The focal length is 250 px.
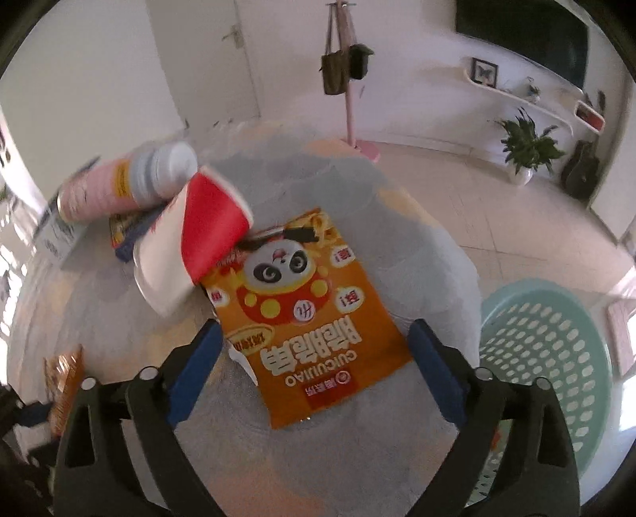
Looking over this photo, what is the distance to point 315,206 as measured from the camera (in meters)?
0.17

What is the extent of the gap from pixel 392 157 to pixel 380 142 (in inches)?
8.17

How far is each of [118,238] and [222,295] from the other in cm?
12.3

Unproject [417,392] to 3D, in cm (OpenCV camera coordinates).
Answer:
(4.7, 6.4, 9.8)

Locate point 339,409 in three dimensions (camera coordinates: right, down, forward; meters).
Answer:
(0.010, 0.069, 0.097)

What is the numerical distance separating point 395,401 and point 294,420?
48 millimetres

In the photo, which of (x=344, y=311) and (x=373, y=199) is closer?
(x=344, y=311)

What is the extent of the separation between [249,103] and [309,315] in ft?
6.42

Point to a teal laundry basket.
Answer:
[549,358]

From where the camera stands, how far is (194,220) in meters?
0.12

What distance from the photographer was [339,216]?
161 millimetres

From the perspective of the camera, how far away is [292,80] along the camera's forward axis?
4.422ft

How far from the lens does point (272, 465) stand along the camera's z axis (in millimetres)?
82

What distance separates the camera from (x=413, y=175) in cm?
133.6

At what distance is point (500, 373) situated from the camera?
0.952ft

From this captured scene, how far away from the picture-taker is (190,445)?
0.09 metres

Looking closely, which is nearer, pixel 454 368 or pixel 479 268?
pixel 454 368

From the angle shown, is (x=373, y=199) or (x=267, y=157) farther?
(x=267, y=157)
